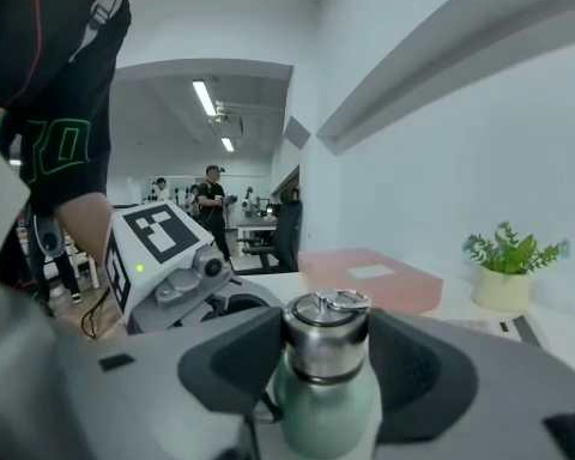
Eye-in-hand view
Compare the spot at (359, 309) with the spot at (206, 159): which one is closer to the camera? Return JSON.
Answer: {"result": "spot at (359, 309)"}
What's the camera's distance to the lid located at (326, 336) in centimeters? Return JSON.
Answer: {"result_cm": 8.6}
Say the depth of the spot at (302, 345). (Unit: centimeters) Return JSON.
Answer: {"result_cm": 9.0}
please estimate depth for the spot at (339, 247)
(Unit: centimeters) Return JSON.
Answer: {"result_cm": 120.9}
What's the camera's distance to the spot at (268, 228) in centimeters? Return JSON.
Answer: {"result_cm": 207.7}
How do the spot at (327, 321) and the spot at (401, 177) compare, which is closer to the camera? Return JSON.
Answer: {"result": "spot at (327, 321)"}
